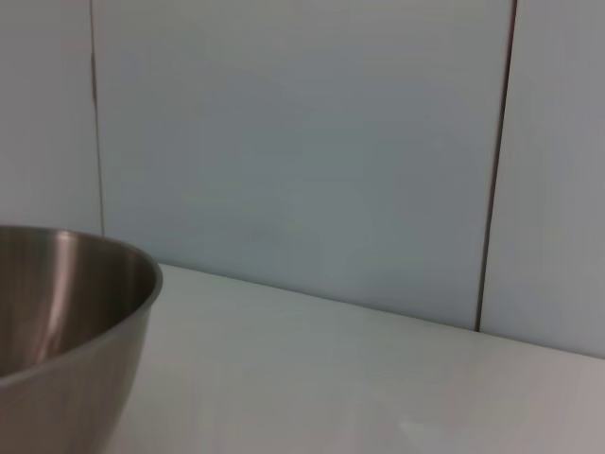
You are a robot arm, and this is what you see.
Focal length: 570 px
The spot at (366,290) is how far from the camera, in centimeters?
Approximately 50.5 cm.

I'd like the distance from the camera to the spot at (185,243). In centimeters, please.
Around 58.1 cm.

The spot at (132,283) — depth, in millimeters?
Somewhere near 284 mm.

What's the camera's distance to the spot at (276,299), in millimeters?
The depth is 515 mm.

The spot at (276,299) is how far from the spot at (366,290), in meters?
roughly 0.081 m

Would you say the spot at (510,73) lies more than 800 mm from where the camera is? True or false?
False

